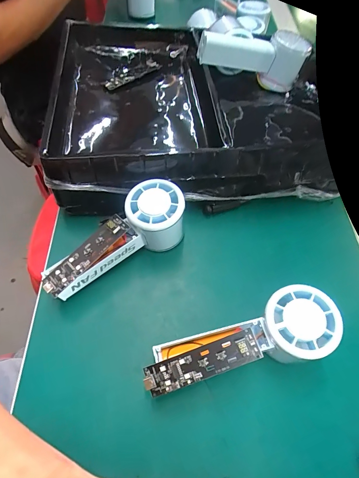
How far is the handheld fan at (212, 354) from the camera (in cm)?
24.5
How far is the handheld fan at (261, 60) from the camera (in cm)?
39.4
